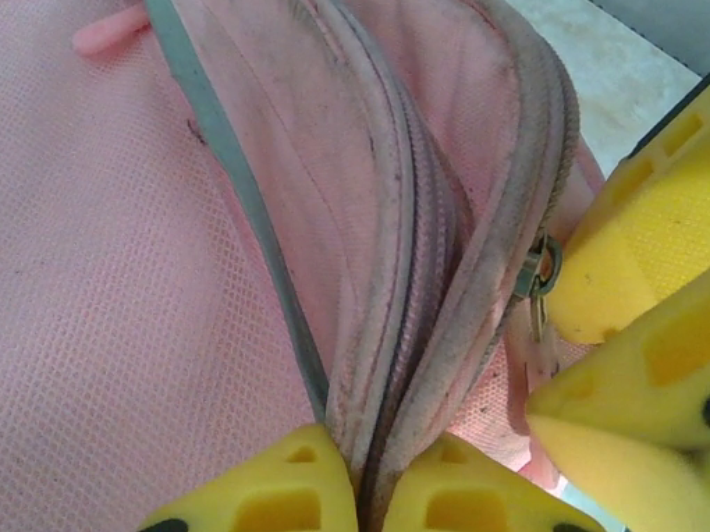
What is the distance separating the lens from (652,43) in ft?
2.020

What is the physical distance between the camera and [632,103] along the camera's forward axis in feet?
1.604

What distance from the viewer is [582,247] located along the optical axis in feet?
0.360

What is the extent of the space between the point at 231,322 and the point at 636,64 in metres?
0.531

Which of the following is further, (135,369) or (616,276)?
(135,369)

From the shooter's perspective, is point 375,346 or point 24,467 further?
point 24,467

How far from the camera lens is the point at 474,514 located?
0.237 feet

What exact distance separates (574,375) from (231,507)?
0.048 meters

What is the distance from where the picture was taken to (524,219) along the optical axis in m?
0.088

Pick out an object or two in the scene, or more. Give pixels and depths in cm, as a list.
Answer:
- bag [138,275]: 15.5 cm

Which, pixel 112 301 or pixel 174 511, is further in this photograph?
pixel 112 301

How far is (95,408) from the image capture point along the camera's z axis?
13.3cm

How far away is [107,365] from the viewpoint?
0.139 meters

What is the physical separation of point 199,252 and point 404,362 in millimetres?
97

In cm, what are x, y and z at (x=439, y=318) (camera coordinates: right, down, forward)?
(1.3, 0.8, 8.4)

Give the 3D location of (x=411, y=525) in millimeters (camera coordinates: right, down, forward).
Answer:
(7, 30, 64)

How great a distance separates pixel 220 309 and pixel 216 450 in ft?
0.124

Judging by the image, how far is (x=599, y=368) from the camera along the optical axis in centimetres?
7.0
